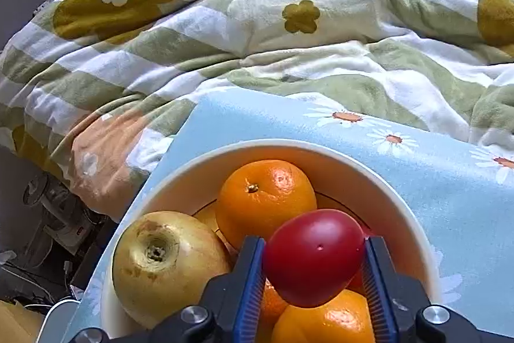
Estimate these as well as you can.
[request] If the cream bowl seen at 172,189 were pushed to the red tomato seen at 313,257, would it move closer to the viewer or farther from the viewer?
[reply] closer
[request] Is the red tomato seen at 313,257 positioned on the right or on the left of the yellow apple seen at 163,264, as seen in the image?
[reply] right
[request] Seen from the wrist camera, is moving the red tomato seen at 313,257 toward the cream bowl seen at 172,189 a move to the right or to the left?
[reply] left
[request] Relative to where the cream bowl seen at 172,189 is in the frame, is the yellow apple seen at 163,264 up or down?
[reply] down
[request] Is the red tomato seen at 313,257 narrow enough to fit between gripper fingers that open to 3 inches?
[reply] yes
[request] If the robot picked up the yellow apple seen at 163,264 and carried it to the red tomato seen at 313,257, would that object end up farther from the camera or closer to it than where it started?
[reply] closer
